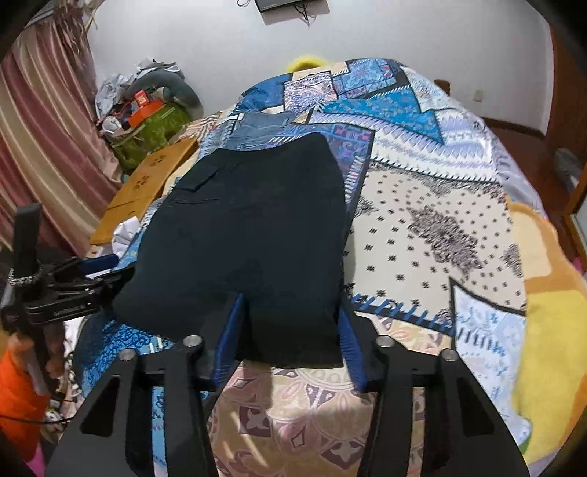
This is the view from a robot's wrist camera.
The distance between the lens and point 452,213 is 234 mm.
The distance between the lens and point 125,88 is 1098 mm.
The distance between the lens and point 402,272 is 157 mm.
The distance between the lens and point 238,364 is 121 mm.
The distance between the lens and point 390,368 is 61 mm.
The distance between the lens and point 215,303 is 129 mm.
